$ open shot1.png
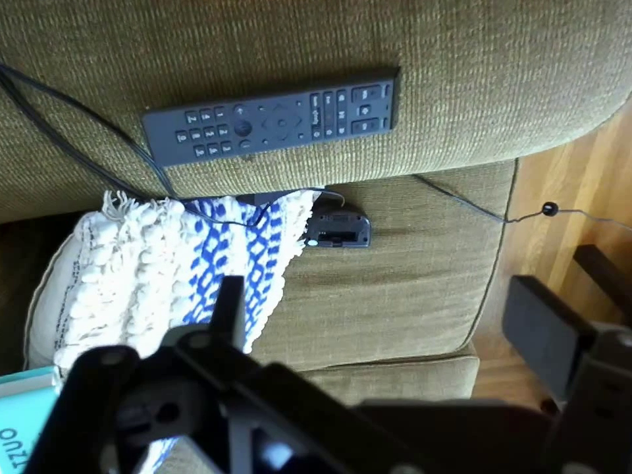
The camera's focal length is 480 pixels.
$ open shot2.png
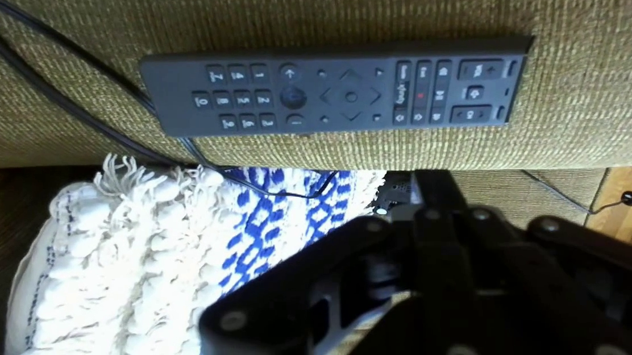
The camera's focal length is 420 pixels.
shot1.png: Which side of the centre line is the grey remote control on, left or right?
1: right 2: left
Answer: 2
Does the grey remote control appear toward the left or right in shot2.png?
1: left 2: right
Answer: 2
